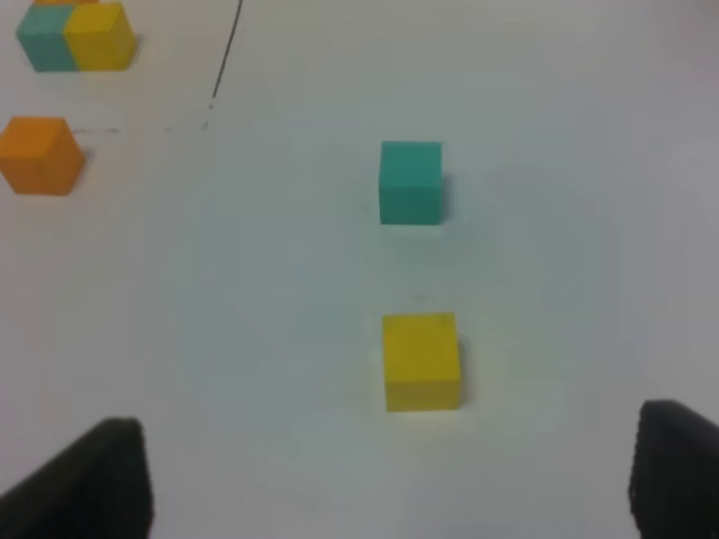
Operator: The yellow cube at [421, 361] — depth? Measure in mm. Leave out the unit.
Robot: 355
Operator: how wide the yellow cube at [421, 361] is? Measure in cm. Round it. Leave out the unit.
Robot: 4
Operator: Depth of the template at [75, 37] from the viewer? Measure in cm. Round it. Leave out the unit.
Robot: 54
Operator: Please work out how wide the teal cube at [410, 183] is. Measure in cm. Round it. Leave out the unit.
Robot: 4
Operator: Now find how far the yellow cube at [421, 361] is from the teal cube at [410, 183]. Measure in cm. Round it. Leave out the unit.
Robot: 13
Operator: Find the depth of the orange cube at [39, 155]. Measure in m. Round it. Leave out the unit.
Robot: 0.46
